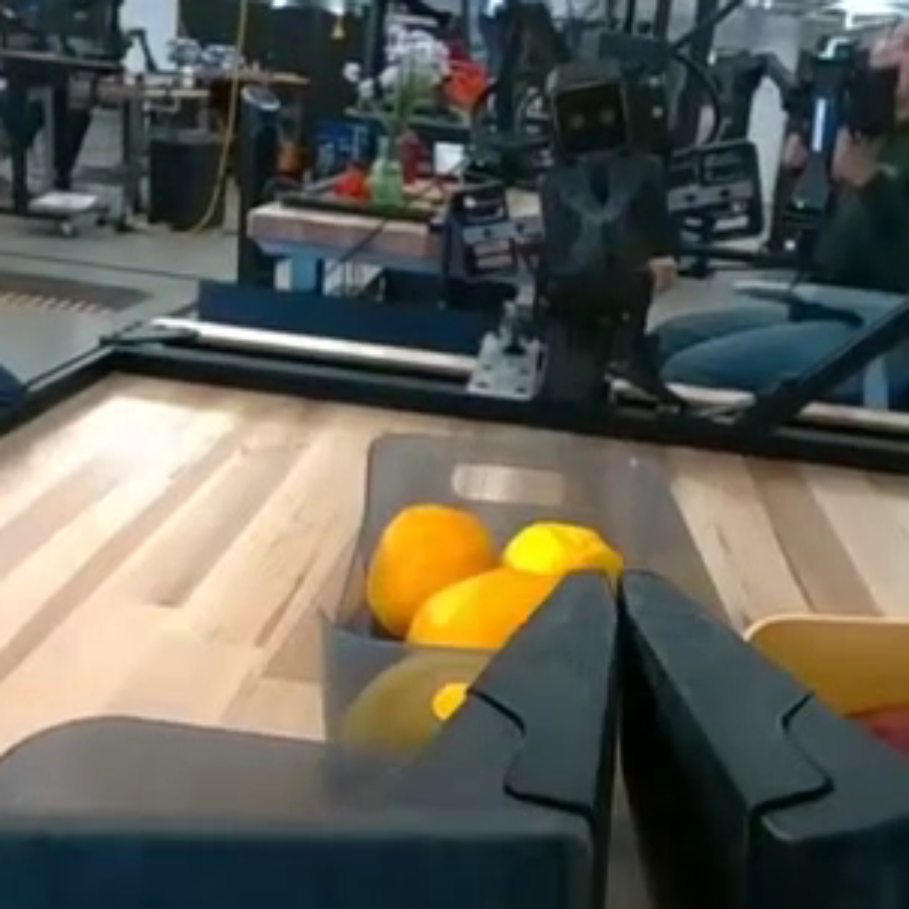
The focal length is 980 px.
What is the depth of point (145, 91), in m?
5.024
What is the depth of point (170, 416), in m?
0.690
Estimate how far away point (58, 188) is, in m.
5.298
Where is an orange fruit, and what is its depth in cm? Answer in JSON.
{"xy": [437, 546], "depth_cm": 43.7}
